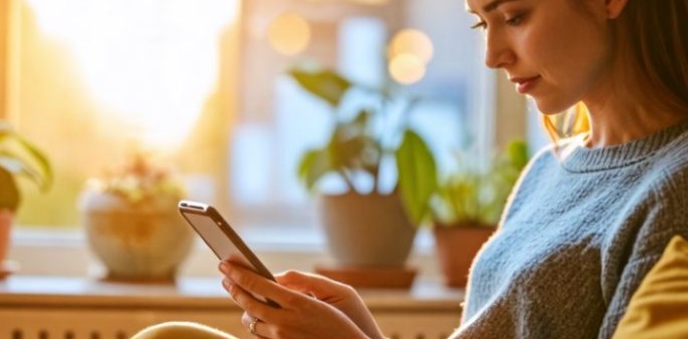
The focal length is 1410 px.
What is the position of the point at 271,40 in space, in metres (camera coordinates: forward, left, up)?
(3.31, 0.17, 0.30)

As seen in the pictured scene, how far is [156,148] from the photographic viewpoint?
10.4 feet

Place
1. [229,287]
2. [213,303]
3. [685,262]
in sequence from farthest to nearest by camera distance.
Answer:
[213,303], [229,287], [685,262]

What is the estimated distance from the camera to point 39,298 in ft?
8.99

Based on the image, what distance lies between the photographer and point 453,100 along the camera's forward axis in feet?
11.2

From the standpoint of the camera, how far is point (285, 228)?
3319mm

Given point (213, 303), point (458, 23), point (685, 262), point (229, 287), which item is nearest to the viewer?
point (685, 262)

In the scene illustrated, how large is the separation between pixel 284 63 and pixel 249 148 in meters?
0.22

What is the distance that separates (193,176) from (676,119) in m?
1.64

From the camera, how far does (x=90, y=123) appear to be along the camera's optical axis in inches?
127

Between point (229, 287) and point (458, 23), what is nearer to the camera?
point (229, 287)

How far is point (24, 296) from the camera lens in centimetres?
274

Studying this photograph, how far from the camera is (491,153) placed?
3.37 metres

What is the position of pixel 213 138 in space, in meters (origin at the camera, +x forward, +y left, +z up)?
(3.24, 0.30, 0.07)

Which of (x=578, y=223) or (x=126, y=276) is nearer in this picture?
(x=578, y=223)

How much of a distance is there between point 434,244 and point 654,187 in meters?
1.48

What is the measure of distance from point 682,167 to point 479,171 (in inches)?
59.2

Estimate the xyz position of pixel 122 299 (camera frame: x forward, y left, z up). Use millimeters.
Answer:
(2744, 429, -251)

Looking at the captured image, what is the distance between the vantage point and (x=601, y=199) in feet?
5.91

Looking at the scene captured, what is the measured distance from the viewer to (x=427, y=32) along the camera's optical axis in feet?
11.2

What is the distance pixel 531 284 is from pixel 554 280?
3 centimetres

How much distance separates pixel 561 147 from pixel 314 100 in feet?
4.31
